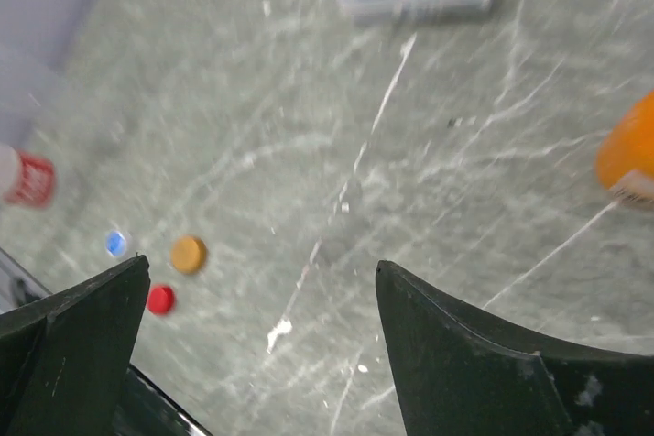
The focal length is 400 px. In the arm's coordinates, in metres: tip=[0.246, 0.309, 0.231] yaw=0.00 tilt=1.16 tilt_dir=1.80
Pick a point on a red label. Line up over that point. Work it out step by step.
Red label: pixel (32, 191)
Going straight down, the gripper lands at: (385, 293)
Gap right in the picture ≈ -0.393 m
Gap up in the picture ≈ 0.123 m
Picture right, in the arm's axes = (cos(yaw), sin(yaw)) = (cos(0.00), sin(0.00)) = (1.000, 0.000)
Picture up, in the arm's axes = (-sin(yaw), cos(yaw)) = (0.000, 1.000)
Move = gap right × picture right + gap up × picture up = -0.393 × (1.000, 0.000) + 0.123 × (0.000, 1.000) = (-0.393, 0.123) m
Target = tip + move = (0.246, 0.309) + (-0.393, 0.123) = (-0.147, 0.432) m
Length of the move = √((-0.393)² + 0.123²) = 0.412 m
Lined up before moving (within 0.02 m)? 0.412 ≥ 0.02, so no
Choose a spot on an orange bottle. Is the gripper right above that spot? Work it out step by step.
Orange bottle: pixel (626, 164)
Going straight down, the gripper lands at: (385, 293)
Gap right in the picture ≈ 0.162 m
Gap up in the picture ≈ 0.074 m
Picture right, in the arm's axes = (cos(yaw), sin(yaw)) = (cos(0.00), sin(0.00)) = (1.000, 0.000)
Picture up, in the arm's axes = (-sin(yaw), cos(yaw)) = (0.000, 1.000)
Move = gap right × picture right + gap up × picture up = 0.162 × (1.000, 0.000) + 0.074 × (0.000, 1.000) = (0.162, 0.074) m
Target = tip + move = (0.246, 0.309) + (0.162, 0.074) = (0.408, 0.383) m
Length of the move = √(0.162² + 0.074²) = 0.178 m
Lined up (within 0.02 m)? 0.178 ≥ 0.02, so no
